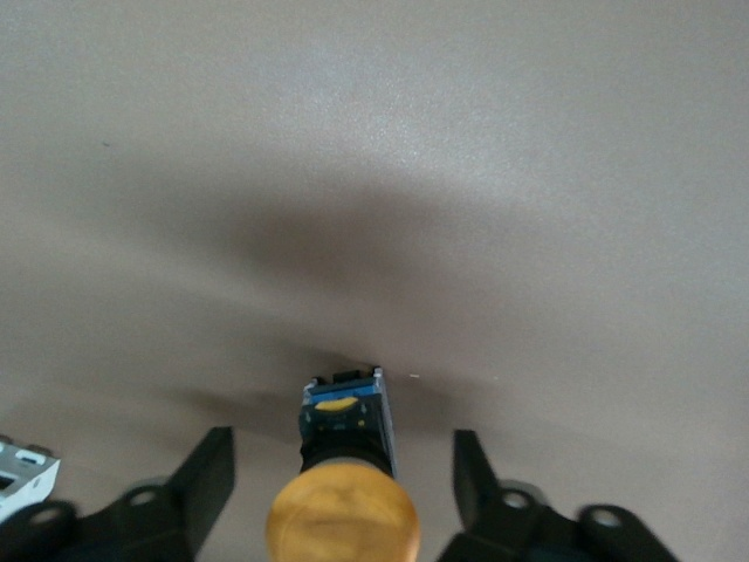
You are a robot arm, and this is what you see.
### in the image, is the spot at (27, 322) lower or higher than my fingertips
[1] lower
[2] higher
[2]

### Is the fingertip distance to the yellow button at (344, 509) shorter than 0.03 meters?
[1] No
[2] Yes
[1]

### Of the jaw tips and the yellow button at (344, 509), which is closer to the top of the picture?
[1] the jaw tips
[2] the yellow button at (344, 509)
[1]

